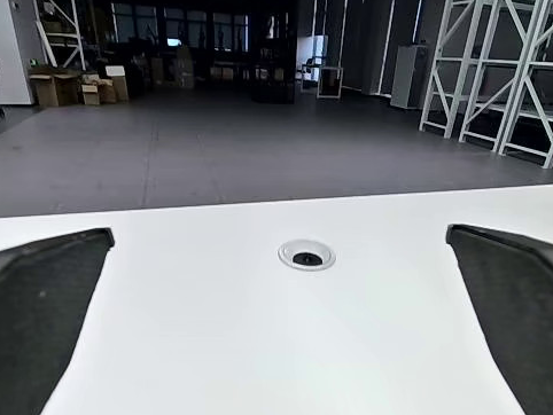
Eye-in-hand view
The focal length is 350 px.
Tell me the distance from the viewpoint to pixel (6, 259).
Around 0.065 m.
What distance separates pixel (138, 345) from the camera?
Around 0.270 m.
Going by depth from the camera, is pixel (236, 300) the nearer one relative to pixel (358, 360)? Reply YES or NO.
NO.
